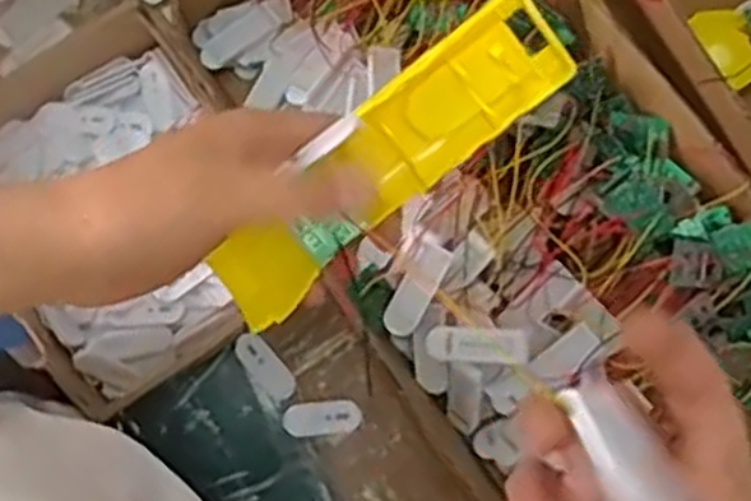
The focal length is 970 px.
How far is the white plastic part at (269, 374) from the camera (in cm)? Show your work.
Endpoints: (239, 337), (290, 399)
True span ≈ 5.3 cm
Apparent span = √((290 - 239)² + (399 - 337)²) = 80 px
Depth = focal length · true span / apparent span = 970 · 5.3 / 80 = 64.3 cm
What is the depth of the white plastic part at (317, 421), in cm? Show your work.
Endpoints: (281, 422), (363, 415)
True span ≈ 5.3 cm
Apparent span = √((363 - 281)² + (422 - 415)²) = 82 px
Depth = focal length · true span / apparent span = 970 · 5.3 / 82 = 62.7 cm
